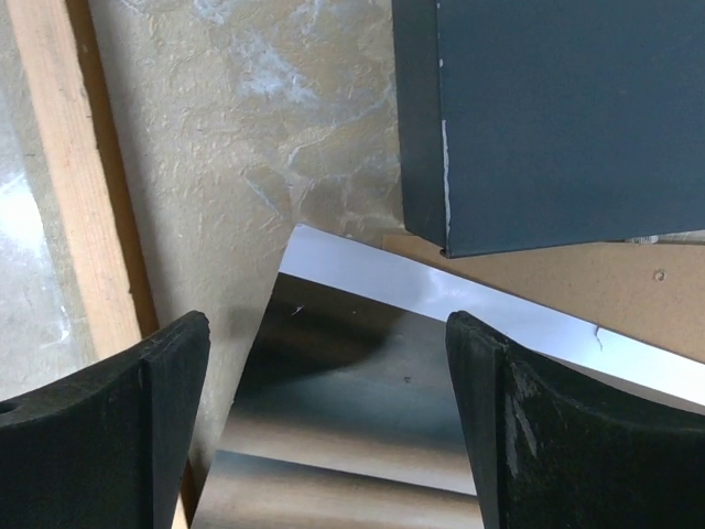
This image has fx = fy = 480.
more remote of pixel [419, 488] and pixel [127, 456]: pixel [419, 488]
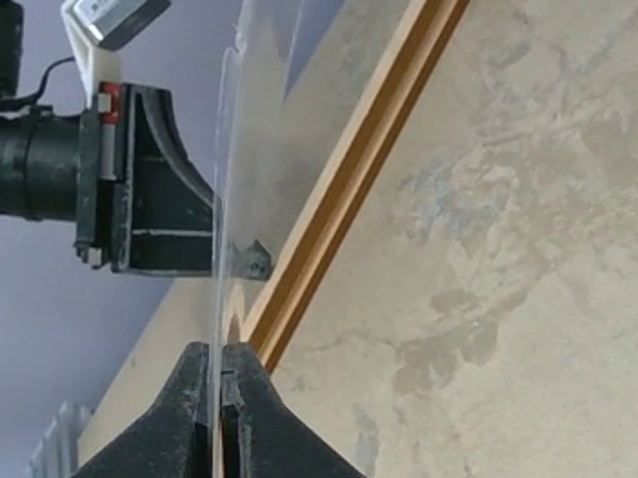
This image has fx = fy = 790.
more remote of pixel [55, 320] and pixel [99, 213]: pixel [55, 320]
